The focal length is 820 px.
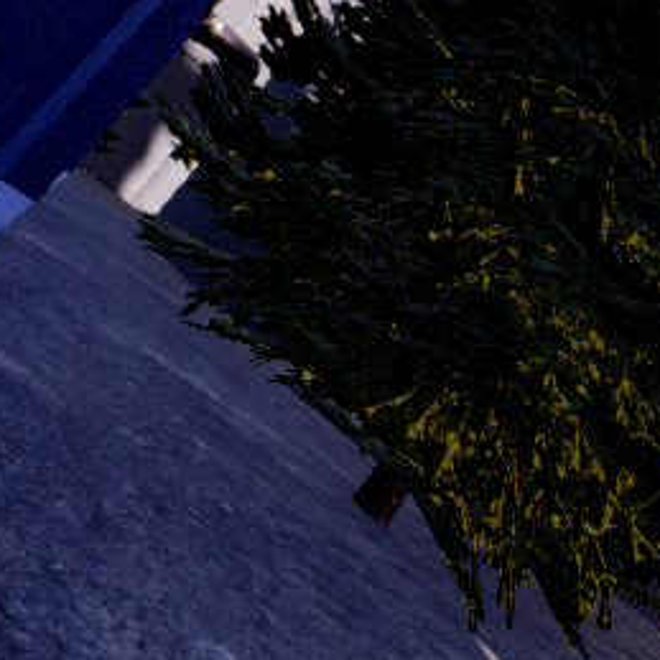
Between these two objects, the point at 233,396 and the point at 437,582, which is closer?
the point at 437,582

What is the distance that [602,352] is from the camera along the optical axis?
242 inches

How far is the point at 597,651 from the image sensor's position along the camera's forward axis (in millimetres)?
8353

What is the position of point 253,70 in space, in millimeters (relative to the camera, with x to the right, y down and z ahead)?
(-2562, -9116, 28495)

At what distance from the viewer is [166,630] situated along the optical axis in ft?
11.1

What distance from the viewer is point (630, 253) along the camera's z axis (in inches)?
261

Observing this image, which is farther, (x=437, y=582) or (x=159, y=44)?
(x=159, y=44)

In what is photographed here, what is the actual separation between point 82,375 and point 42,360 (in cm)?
32

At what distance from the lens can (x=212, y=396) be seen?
25.7 ft

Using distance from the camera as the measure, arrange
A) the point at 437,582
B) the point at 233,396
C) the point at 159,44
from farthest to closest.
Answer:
1. the point at 159,44
2. the point at 233,396
3. the point at 437,582

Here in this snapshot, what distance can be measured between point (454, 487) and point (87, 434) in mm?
2531

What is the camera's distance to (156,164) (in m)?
29.0

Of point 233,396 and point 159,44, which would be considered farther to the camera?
point 159,44

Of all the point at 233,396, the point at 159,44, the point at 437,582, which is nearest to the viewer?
the point at 437,582

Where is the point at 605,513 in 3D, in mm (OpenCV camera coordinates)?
(1797, 1171, 5303)

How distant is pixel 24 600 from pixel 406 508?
20.4ft

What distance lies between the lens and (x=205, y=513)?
481 cm

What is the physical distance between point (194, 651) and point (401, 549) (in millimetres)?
3830

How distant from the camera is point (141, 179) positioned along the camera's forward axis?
29.1 metres

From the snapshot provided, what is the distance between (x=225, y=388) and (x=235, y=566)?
4274 millimetres

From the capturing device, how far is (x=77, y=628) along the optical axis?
9.94 feet

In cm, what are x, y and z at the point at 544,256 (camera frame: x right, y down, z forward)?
(159, -54, 586)

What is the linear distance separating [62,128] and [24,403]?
8.19m
